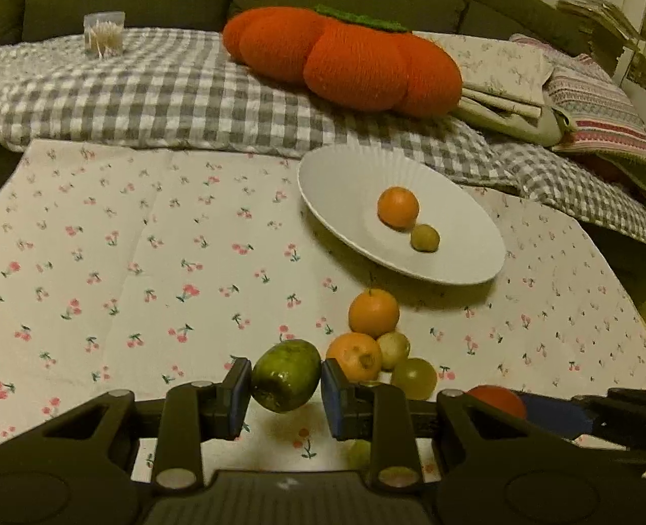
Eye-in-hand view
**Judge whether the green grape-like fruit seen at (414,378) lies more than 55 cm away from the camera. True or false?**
false

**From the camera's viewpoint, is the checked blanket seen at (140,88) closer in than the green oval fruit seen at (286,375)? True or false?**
false

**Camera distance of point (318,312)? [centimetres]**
approx. 27.5 cm

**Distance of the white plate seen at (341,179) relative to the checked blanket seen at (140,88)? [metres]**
approx. 0.270 m

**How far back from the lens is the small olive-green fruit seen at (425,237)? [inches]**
approx. 13.7 in

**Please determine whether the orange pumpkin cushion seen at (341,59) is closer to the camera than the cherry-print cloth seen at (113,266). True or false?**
false

